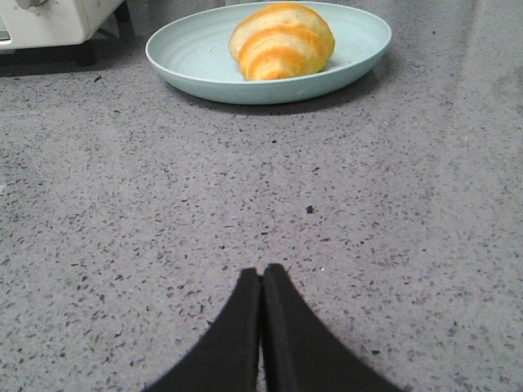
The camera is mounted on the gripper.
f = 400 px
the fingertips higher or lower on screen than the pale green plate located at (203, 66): lower
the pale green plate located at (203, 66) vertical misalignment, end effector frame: up: 5cm
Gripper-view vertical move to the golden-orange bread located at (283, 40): up
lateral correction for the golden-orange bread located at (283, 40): right
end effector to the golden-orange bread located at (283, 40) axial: 21cm
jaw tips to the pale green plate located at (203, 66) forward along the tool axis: 27cm
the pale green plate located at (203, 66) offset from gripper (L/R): left: 5cm
